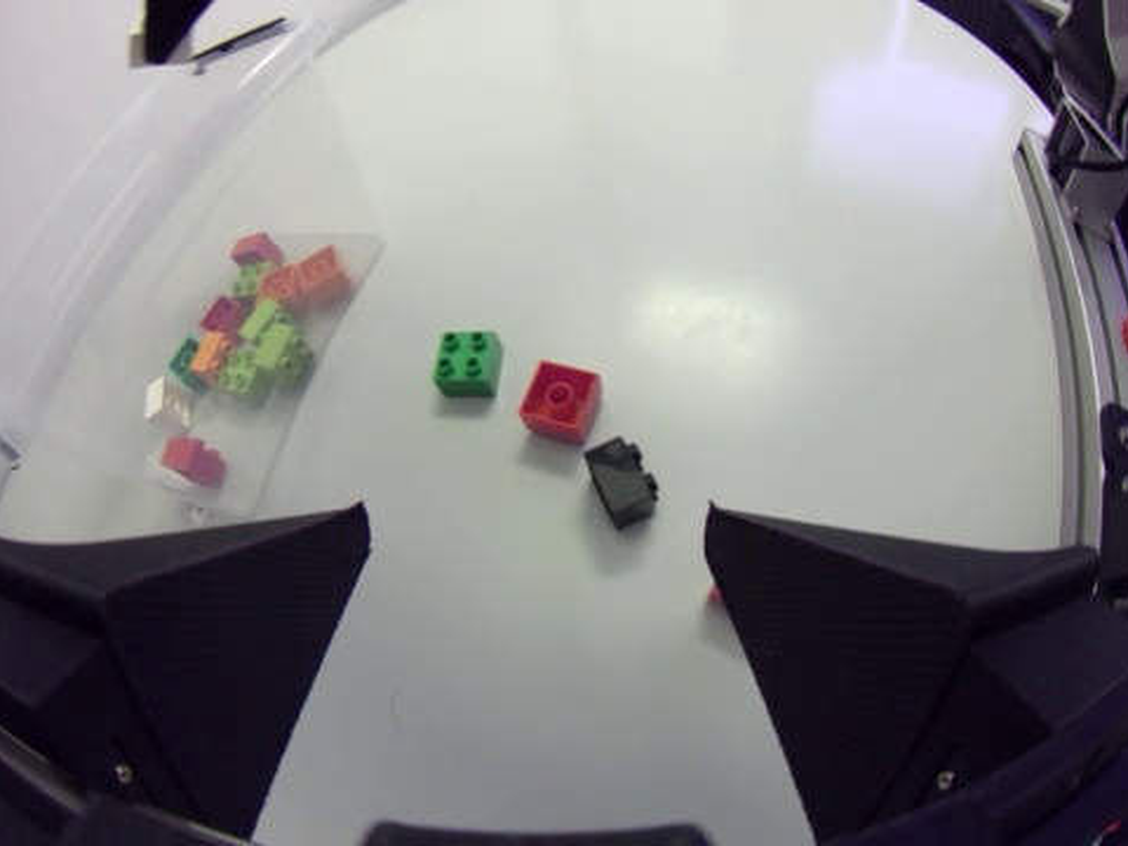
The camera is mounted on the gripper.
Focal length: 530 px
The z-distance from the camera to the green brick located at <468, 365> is 0.28 metres.
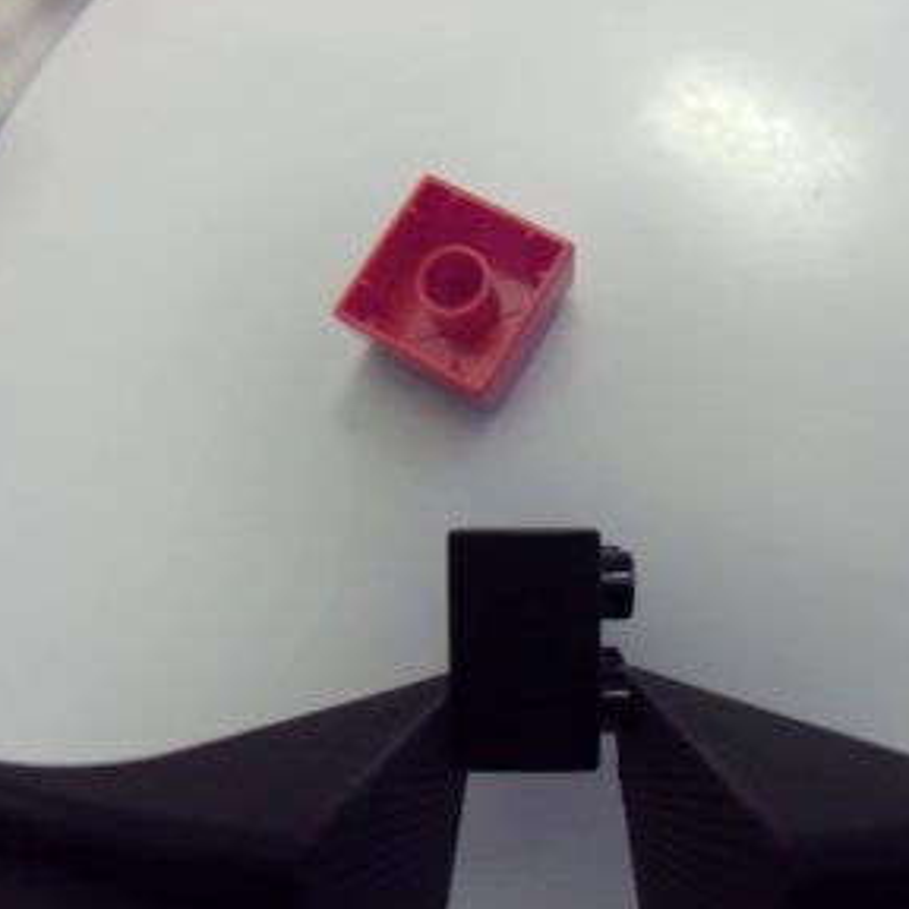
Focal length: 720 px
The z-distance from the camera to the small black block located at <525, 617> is 0.09 metres.
